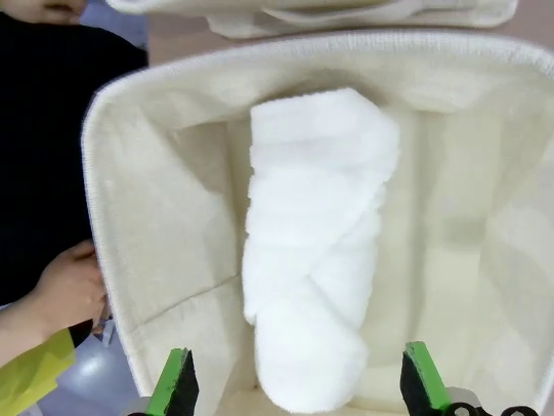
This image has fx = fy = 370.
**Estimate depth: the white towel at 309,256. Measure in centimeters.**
about 20.6 cm

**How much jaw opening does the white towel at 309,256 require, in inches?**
about 3.2 in

